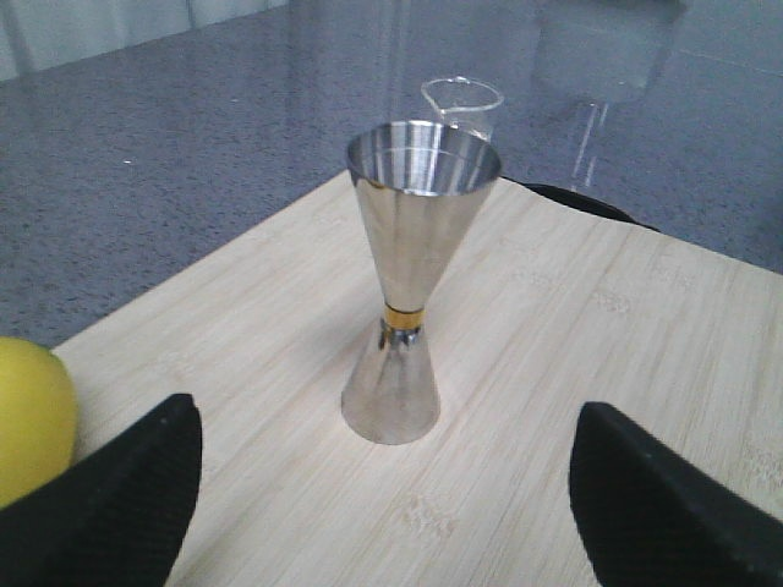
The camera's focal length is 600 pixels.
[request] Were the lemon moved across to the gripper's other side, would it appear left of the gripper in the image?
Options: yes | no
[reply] no
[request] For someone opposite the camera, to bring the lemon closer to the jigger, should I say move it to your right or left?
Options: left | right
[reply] left
